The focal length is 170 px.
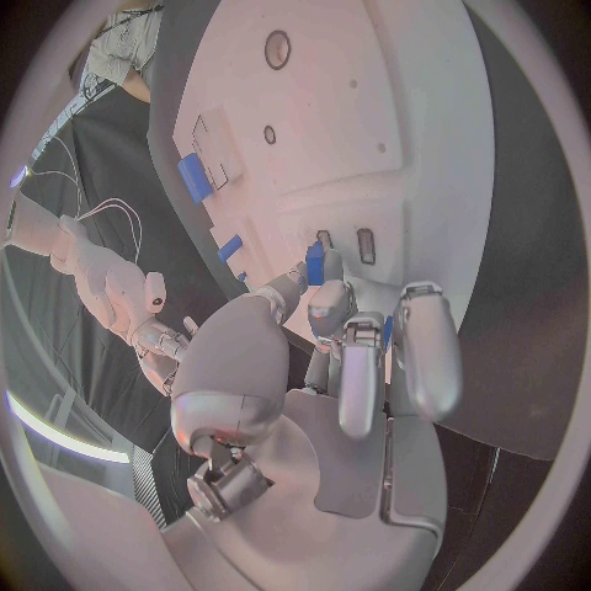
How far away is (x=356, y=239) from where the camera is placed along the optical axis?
0.11 meters

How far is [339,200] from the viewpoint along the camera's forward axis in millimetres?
110

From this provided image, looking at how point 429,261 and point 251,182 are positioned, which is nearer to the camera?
point 429,261

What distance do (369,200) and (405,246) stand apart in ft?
0.11

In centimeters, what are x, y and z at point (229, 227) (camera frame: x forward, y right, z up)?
(23.4, -10.6, 8.7)

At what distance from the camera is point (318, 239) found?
136mm

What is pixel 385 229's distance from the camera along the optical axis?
9.2cm

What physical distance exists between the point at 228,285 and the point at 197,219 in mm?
216

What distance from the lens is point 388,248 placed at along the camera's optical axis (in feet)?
0.32

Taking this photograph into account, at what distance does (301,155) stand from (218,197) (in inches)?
7.18

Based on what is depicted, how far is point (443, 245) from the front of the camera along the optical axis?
0.08 meters

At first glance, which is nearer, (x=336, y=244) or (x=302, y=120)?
(x=302, y=120)

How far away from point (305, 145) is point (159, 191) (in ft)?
3.43

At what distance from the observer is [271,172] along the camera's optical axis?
0.12 metres

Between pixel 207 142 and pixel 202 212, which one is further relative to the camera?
pixel 202 212

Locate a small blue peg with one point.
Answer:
(315,261)

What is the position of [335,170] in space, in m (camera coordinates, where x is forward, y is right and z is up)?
(0.091, 0.023, 0.064)

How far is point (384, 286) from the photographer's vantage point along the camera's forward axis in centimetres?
12.8
